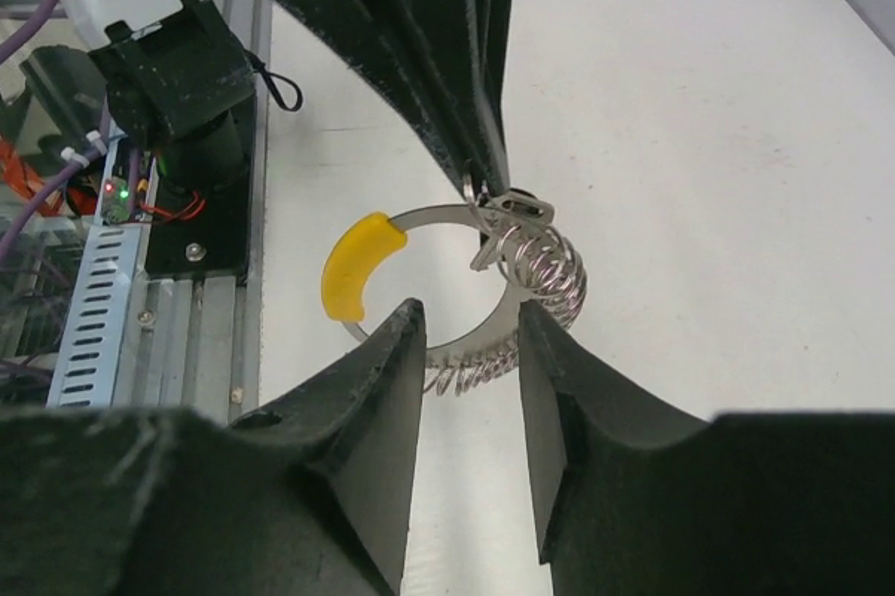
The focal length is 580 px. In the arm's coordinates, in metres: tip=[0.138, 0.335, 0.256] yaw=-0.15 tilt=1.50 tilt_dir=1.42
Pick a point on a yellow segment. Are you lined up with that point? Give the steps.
Yellow segment: pixel (372, 240)
Spot straight below the gripper: (437, 504)
Gap right in the picture ≈ -0.032 m
Gap up in the picture ≈ 0.043 m
Picture right, in the arm's axes = (cos(yaw), sin(yaw)) = (cos(-0.15), sin(-0.15)) = (0.989, -0.149)
Picture up, in the arm's axes = (-sin(yaw), cos(yaw)) = (0.149, 0.989)
Move = gap right × picture right + gap up × picture up = -0.032 × (0.989, -0.149) + 0.043 × (0.149, 0.989) = (-0.025, 0.047) m
Goal = tip + move = (0.138, 0.335) + (-0.025, 0.047) = (0.113, 0.382) m
Length of the move = √((-0.025)² + 0.047²) = 0.053 m
Lined up (within 0.02 m)? 0.053 ≥ 0.02, so no
